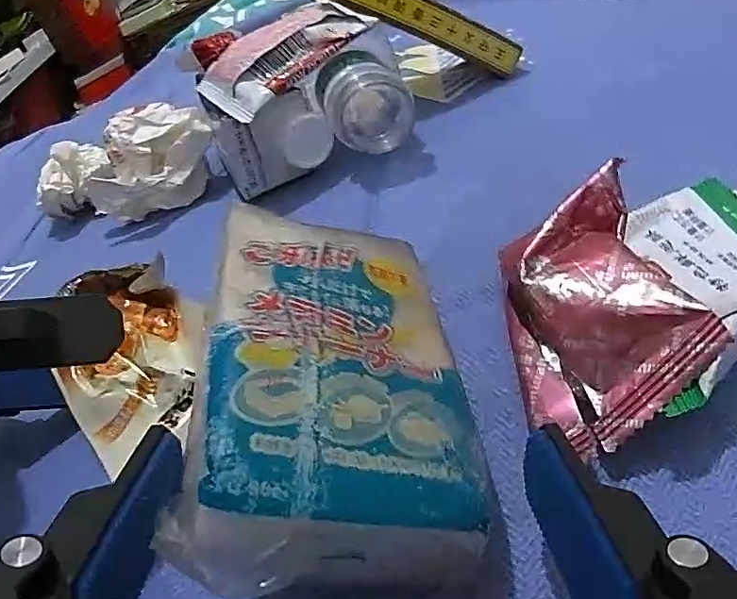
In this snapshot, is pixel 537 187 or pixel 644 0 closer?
pixel 537 187

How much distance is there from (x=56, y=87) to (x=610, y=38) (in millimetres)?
2078

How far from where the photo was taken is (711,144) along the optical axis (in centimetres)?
22.0

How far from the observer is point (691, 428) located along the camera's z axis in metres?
0.135

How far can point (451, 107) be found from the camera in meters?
0.316

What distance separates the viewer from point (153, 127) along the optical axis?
0.296m

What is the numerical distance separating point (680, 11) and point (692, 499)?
1.260 ft

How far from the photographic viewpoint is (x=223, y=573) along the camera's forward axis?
0.098 meters

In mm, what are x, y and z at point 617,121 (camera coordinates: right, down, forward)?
(121, -86, 255)

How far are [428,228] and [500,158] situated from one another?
0.190 ft

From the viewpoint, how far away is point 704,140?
0.735 feet

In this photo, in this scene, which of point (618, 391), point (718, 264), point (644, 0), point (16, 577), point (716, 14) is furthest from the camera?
point (644, 0)

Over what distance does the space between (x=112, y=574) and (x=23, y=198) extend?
490 mm

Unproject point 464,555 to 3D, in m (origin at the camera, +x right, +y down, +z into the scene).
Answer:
(0.020, 0.053, 0.111)

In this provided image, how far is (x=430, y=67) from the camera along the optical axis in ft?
1.244

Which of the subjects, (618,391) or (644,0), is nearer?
(618,391)

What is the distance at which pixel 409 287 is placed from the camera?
0.158 m

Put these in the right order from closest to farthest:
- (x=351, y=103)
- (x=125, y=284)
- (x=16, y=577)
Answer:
(x=16, y=577) < (x=125, y=284) < (x=351, y=103)

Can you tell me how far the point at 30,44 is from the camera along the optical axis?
1673 millimetres

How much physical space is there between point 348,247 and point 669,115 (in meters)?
0.191

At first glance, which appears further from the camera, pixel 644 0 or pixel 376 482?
pixel 644 0

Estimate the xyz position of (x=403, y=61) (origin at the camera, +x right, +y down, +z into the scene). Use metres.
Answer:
(0.027, -0.175, 0.405)

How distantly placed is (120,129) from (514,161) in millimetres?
213
